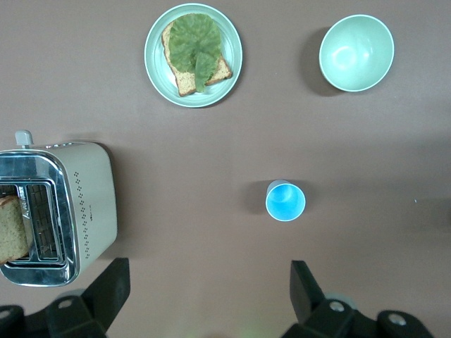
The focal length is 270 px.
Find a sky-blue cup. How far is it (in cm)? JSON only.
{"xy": [285, 200], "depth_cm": 59.6}
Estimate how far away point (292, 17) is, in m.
0.55
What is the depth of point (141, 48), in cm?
57.2
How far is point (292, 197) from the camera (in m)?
0.58
